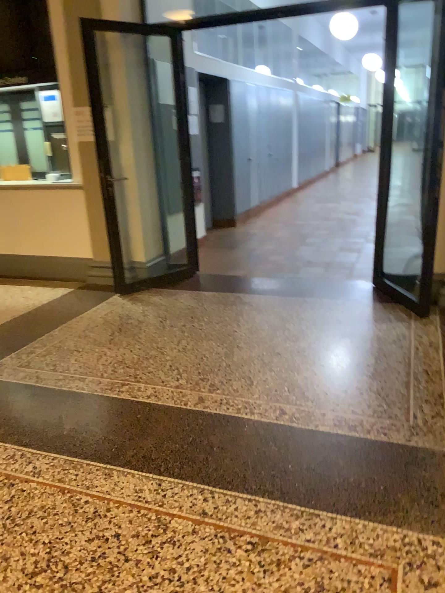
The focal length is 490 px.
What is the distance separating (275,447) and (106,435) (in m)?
0.82

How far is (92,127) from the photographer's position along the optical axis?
15.4 ft

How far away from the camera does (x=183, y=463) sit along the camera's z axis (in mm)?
2172

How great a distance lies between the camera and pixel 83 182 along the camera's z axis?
481cm

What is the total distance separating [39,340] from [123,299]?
96cm

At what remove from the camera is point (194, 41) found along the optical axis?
475cm

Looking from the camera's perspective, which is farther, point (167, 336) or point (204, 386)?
point (167, 336)

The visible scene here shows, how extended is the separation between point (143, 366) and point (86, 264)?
6.91ft

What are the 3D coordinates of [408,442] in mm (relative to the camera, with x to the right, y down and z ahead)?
(846, 692, 2238)

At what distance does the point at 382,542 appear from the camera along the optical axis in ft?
5.62

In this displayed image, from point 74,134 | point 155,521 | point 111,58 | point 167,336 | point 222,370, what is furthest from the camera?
point 74,134

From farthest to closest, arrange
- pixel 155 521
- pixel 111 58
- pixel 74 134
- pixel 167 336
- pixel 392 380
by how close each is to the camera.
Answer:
pixel 74 134
pixel 111 58
pixel 167 336
pixel 392 380
pixel 155 521

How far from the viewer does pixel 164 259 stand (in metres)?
4.95

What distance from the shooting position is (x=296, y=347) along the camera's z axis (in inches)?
130

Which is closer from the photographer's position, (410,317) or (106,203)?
(410,317)

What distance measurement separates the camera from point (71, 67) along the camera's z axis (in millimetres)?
4508

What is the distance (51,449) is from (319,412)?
1331 mm

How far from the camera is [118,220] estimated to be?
457 cm

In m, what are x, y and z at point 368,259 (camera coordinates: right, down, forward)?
(1.41, -0.29, 4.73)

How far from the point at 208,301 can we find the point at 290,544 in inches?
104

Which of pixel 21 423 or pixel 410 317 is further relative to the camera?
pixel 410 317

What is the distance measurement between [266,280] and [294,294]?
40 cm

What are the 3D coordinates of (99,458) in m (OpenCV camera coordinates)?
(-0.55, 0.76, 2.22)
